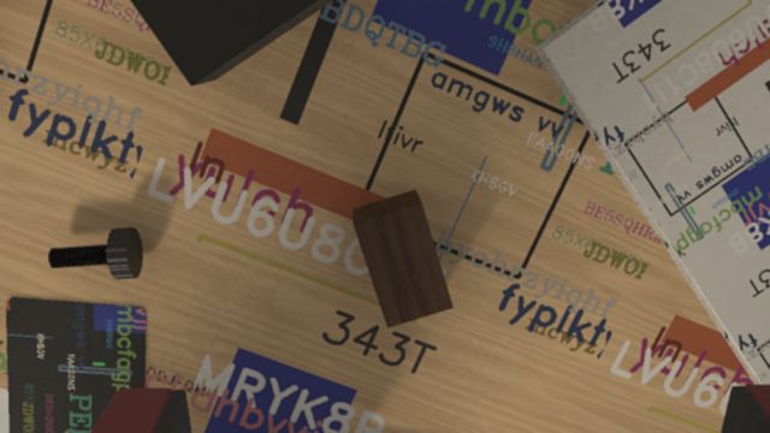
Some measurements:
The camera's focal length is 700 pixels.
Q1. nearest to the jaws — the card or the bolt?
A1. bolt

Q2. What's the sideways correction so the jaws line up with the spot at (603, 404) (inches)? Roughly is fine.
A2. 3 to the right

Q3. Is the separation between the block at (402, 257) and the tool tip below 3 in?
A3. no

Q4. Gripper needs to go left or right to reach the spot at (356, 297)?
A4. left

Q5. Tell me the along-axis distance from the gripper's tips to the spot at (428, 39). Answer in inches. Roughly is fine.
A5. 7

